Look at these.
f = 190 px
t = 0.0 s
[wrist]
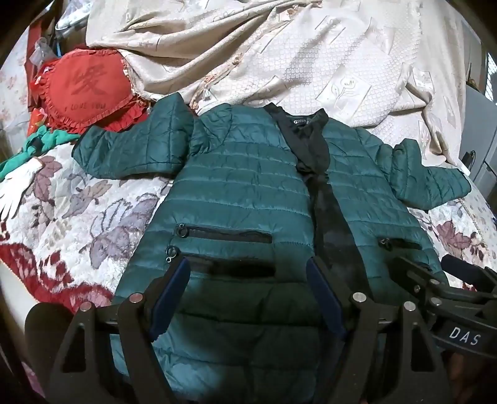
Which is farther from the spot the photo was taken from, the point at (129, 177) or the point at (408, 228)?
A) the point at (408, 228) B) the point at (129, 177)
B
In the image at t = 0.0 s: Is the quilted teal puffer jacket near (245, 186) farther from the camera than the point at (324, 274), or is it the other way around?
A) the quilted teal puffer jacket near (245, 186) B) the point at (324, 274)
A
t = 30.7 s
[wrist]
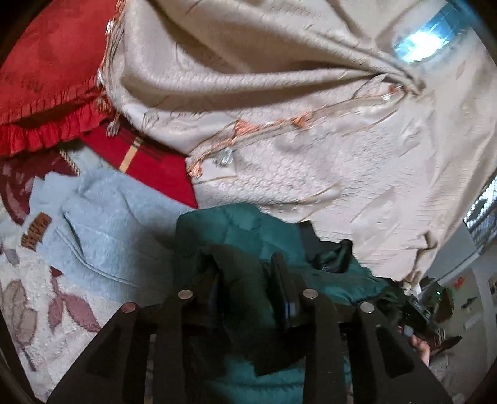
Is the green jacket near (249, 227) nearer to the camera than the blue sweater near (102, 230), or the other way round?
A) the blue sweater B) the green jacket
A
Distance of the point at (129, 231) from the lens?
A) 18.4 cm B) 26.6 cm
A
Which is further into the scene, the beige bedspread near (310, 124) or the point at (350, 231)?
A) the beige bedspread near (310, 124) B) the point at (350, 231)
B
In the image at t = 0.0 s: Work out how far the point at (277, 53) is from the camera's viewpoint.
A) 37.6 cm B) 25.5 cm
A
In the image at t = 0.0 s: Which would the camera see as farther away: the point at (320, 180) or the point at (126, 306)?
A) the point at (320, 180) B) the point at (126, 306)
A
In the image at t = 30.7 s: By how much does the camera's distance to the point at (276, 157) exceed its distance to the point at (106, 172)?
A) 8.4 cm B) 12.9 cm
A
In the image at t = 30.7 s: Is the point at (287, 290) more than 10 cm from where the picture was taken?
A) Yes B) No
B
